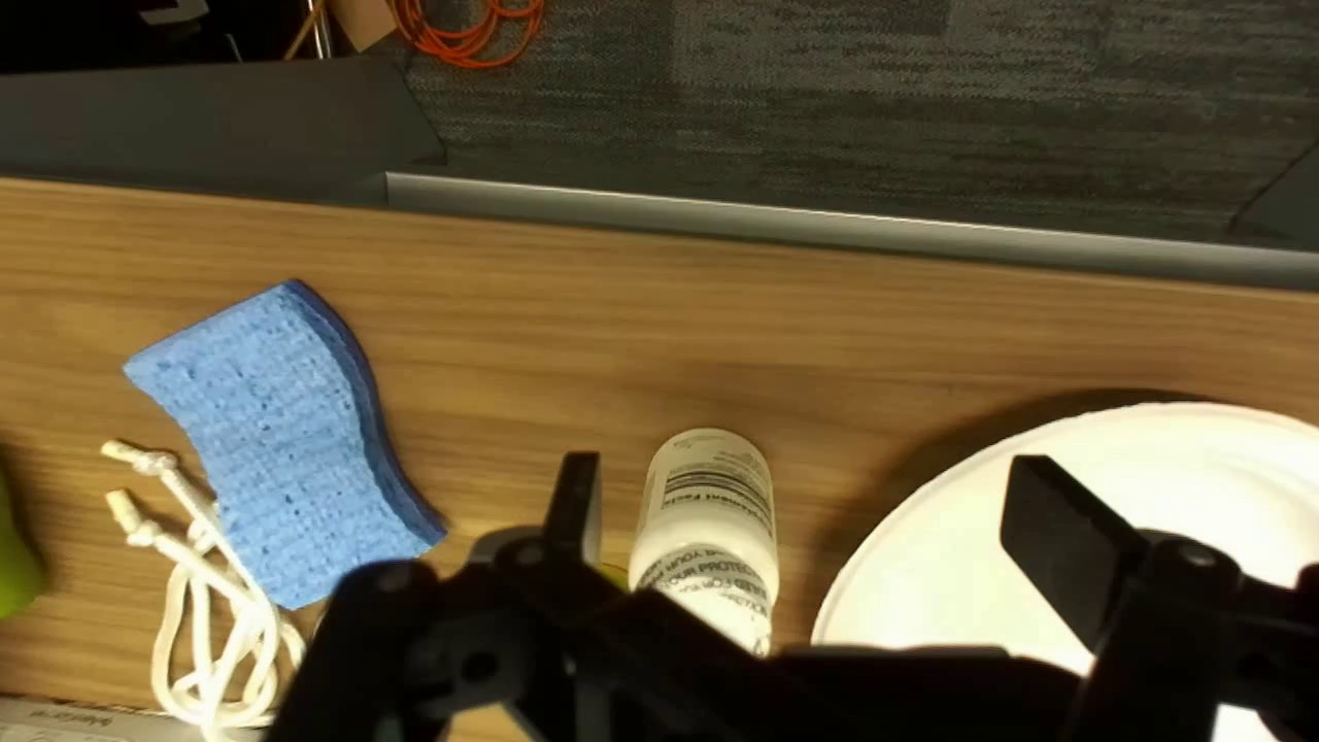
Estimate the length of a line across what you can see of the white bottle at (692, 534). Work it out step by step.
Actual size ≈ 4.1 cm
Opposite edges: (637, 527), (777, 547)
Size in the image = √((777 - 637)² + (547 - 527)²) = 141 px
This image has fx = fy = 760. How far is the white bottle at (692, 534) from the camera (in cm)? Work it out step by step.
Depth = focal length × actual size / size in the image = 760 × 4.1 / 141 = 22.1 cm
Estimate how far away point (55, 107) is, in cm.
64.9
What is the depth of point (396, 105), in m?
1.243
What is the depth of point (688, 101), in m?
1.263
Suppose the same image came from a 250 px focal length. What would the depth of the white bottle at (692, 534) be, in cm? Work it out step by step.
Depth = focal length × actual size / size in the image = 250 × 4.1 / 141 = 7.3 cm
